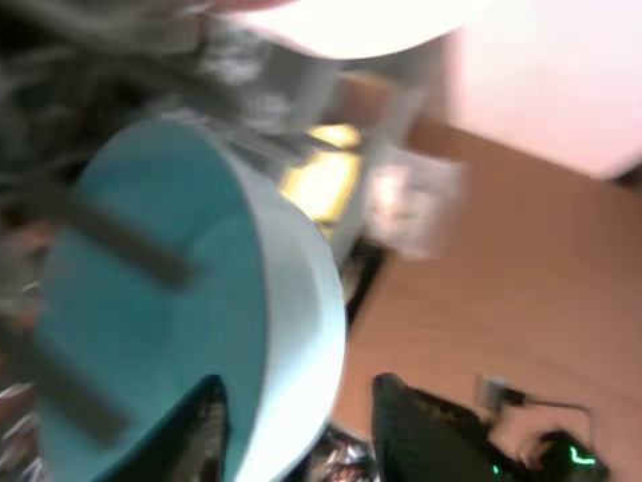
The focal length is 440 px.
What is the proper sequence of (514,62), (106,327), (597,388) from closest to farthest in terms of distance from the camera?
(106,327) < (514,62) < (597,388)

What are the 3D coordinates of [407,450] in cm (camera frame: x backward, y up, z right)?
(-6.8, -3.3, 1.3)

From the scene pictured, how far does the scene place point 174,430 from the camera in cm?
6.6

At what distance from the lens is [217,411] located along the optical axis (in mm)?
81

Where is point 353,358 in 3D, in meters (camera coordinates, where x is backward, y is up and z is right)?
(-1.155, -0.309, 0.084)

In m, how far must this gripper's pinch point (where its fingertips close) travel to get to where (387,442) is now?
0.024

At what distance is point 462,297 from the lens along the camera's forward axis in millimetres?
1085

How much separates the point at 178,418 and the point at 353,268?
0.659 m

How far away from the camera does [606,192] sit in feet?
3.313

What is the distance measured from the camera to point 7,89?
0.432 ft

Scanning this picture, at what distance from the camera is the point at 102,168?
0.130 m

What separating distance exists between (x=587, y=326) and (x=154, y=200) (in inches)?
43.34

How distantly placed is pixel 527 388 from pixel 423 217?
2.034 feet

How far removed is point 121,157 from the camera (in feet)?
0.426

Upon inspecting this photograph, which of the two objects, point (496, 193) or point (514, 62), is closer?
point (514, 62)

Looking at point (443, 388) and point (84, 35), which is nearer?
point (84, 35)

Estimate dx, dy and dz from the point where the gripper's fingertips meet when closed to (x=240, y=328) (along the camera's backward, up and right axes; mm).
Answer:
(-39, 7, -18)

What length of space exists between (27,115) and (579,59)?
698mm

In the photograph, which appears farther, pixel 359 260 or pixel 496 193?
pixel 496 193

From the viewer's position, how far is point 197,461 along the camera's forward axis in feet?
0.221

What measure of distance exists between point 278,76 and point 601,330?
40.51 inches

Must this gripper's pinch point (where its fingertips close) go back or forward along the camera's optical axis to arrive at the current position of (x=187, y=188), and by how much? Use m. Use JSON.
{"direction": "forward", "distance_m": 0.037}

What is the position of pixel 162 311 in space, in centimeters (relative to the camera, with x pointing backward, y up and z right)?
(-13.8, -2.3, -5.1)

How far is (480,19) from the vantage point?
63.2 cm

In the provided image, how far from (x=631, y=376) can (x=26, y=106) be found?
1181 mm

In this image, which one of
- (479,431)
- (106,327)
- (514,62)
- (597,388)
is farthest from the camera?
(597,388)

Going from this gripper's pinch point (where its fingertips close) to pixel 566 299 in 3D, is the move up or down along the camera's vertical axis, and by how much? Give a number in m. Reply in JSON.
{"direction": "down", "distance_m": 0.098}
